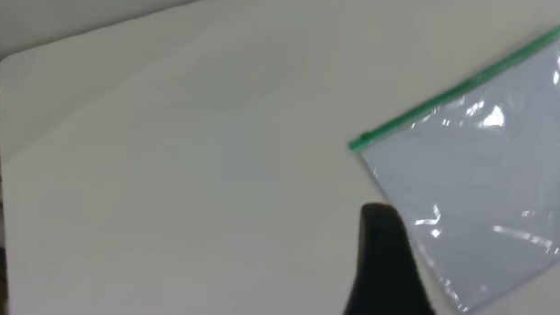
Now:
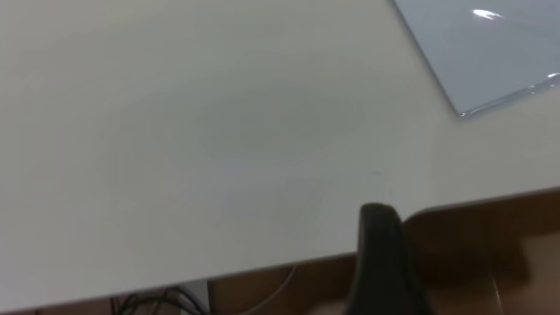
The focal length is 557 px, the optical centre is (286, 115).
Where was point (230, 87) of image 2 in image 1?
[277, 304]
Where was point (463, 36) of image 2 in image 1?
[457, 241]
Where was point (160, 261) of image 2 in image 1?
out of view
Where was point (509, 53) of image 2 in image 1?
[495, 253]
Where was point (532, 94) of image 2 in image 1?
[517, 289]
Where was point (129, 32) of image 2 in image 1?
[191, 262]
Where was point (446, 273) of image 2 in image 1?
out of view
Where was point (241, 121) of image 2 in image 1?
out of view
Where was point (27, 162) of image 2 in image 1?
out of view
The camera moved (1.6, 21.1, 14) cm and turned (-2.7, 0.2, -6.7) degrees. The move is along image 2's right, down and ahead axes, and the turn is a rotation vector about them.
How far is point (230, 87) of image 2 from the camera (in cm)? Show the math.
Same point in image 1: (277, 304)
Lens distortion: small
With the camera's turn undone = (277, 304) rotated by (2.7, -0.2, 6.7) degrees = (255, 273)
Disparity in y = 273 - 87 = 186 px
Pixels from centre = 273 - 115 = 158 px
Depth = (focal length * move down - pixels from centre * move ahead) / disparity = (557 * 21.1 - 158 * 14) / 186 = (11752.7 - 2212) / 186 = 9540.7 / 186 = 51.3 cm
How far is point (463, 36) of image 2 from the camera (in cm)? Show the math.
Same point in image 1: (457, 241)
Lens distortion: small
With the camera's turn undone = (457, 241) rotated by (2.7, -0.2, 6.7) degrees = (439, 232)
Disparity in y = 232 - 36 = 196 px
Pixels from centre = 232 - 115 = 117 px
Depth = (focal length * move down - pixels from centre * move ahead) / disparity = (557 * 21.1 - 117 * 14) / 196 = (11752.7 - 1638) / 196 = 10114.7 / 196 = 51.6 cm
